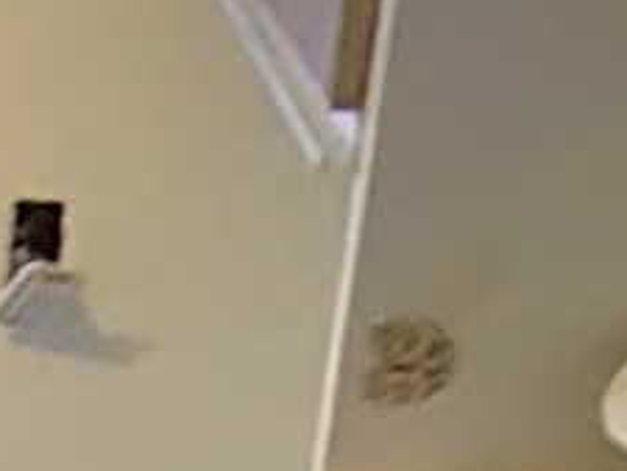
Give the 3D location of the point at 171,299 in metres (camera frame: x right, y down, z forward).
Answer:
(-0.152, 0.068, 1.855)

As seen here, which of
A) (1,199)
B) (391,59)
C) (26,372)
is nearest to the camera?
(391,59)

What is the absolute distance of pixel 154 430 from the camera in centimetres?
193.0

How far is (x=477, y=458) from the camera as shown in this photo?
3.211 ft

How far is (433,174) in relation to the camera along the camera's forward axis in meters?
0.939

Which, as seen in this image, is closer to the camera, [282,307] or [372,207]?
[372,207]

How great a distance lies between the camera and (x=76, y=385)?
189.6 cm

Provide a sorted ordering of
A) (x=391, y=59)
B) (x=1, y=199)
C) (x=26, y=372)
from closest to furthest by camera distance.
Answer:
1. (x=391, y=59)
2. (x=1, y=199)
3. (x=26, y=372)

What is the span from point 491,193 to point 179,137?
2.699 feet

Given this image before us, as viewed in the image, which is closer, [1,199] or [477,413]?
[477,413]

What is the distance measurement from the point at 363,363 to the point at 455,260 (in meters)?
0.076

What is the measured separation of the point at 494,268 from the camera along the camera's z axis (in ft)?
3.120

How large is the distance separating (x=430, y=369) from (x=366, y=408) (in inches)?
1.67

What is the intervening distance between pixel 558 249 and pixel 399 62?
0.442ft

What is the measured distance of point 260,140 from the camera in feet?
5.695

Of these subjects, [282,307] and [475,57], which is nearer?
[475,57]

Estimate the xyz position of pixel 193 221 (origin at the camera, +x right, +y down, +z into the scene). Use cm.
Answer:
(-12.4, -1.4, 179.2)

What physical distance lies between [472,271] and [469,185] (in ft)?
0.156

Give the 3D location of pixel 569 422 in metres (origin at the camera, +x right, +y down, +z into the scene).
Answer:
(0.143, 0.104, 0.975)

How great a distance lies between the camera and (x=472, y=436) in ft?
3.199

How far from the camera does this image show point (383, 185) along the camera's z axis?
94.0 centimetres

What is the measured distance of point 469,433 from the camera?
0.975 metres

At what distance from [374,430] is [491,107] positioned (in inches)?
7.55
